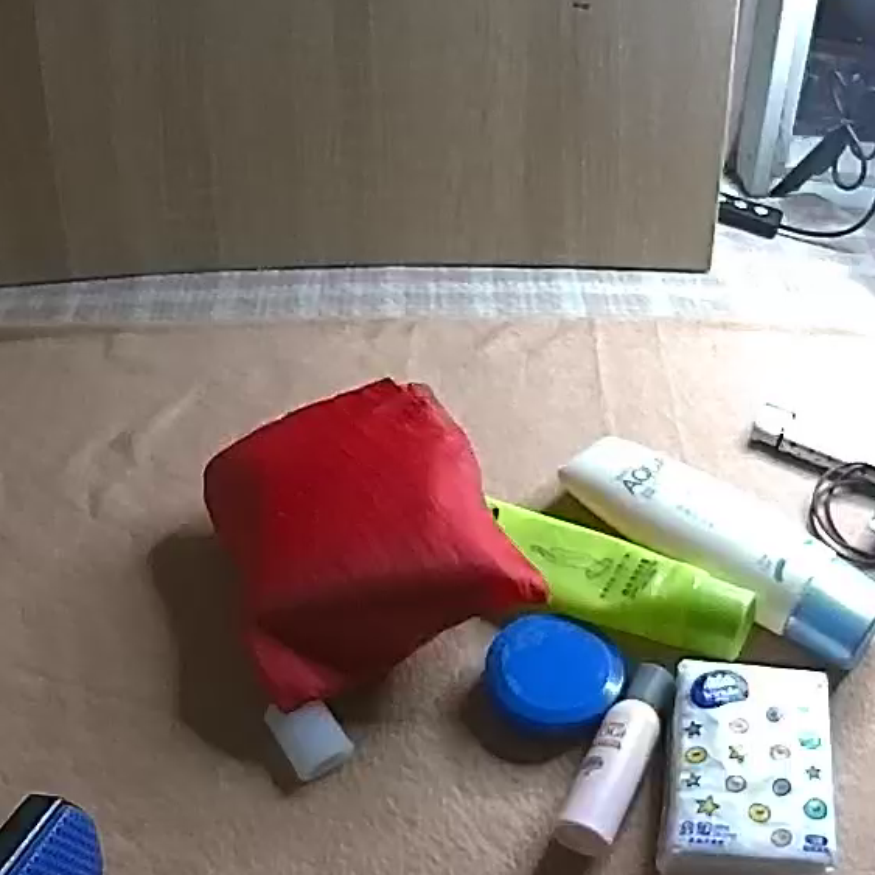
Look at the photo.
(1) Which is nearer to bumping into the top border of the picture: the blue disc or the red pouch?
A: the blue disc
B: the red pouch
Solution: B
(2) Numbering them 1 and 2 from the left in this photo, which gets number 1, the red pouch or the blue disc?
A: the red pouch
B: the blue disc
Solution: A
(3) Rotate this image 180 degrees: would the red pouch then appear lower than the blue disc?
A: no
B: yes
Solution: B
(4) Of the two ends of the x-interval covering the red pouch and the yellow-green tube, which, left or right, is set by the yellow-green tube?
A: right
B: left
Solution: A
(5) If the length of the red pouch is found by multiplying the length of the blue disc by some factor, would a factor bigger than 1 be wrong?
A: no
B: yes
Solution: A
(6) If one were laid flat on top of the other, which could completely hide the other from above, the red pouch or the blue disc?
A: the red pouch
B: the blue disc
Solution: A
